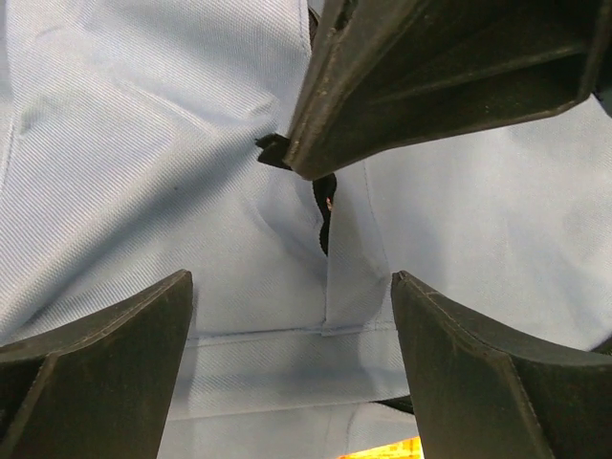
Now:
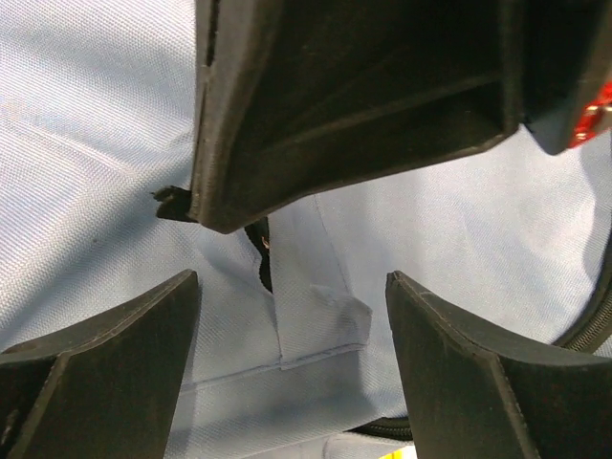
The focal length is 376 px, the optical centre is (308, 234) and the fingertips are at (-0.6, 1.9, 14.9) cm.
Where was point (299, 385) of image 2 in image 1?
[337, 353]
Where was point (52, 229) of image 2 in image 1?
[140, 174]
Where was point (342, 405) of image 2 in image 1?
[376, 377]
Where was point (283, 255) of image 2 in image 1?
[342, 220]
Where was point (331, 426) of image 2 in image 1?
[360, 394]
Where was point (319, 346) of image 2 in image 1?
[362, 318]
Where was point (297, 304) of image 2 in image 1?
[348, 271]
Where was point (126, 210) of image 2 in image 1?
[205, 166]
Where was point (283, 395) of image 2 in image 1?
[319, 360]
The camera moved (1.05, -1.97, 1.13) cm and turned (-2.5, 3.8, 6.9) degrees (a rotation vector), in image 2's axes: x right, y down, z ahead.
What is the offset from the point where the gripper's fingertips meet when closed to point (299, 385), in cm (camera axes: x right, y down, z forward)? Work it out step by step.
Same point in image 1: (337, 353)
Lens distortion: small
Without the rotation = (337, 353) rotated by (2.5, -3.8, -6.9) degrees = (325, 332)
Shift in y = 332 − 385 = -53 px
Pixels from centre = 332 − 234 = 98 px
Depth = (focal length × move down − pixels from centre × move ahead) / shift = (376 × (-1.97) − 98 × 1.13) / (-53) = (-740.72 − 110.74) / (-53) = -851.46 / (-53) = 16.1 cm
Right of the camera = (x − centre x) × depth / focal length = (299 − 308) × 16.1 / 376 = -0.4 cm
Down from the camera = (y − centre y) × depth / focal length = (385 − 234) × 16.1 / 376 = 6.5 cm
From the fingertips = (right, down, depth) − fingertips = (-0.4, 6.5, 16.1) − (-0.6, 1.9, 14.9) = (0.2, 4.6, 1.2) cm
Between the fingers? no
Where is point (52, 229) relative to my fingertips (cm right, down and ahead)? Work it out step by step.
Same point in image 1: (140, 174)
Lens distortion: small
Without the rotation = (140, 174) rotated by (2.5, -3.8, -6.9) degrees = (101, 178)
Shift in y = 178 − 229 = -51 px
Pixels from centre = 178 − 234 = -56 px
Depth = (focal length × move down − pixels from centre × move ahead) / shift = (376 × (-1.97) − (-56) × 1.13) / (-51) = (-740.72 − (-63.28)) / (-51) = -677.44 / (-51) = 13.3 cm
Right of the camera ≈ -9.2 cm
Down from the camera ≈ -0.1 cm
From the fingertips = (right, down, depth) − fingertips = (-9.2, -0.1, 13.3) − (-0.6, 1.9, 14.9) = (-8.6, -2.0, -1.6) cm
Between the fingers? no
